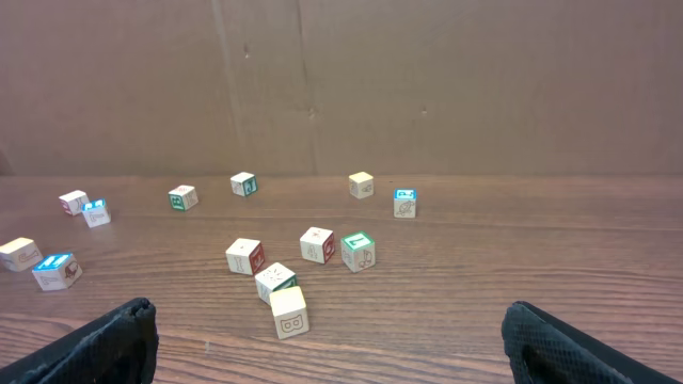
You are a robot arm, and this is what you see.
Prompt: If the blue-faced cube at (58, 271) and the pale yellow cube at (288, 303) were packed into a tray keeping their left-to-right order from the photo, which end would the blue-faced cube at (58, 271) go in, left or right? Answer in JSON.
Response: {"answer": "left"}

Prompt: If I exchange the positions of the pale yellow cube at (288, 303) and the blue-faced cube at (58, 271), which way does the blue-faced cube at (58, 271) travel in this photo, left or right? Answer in JSON.
Response: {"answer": "right"}

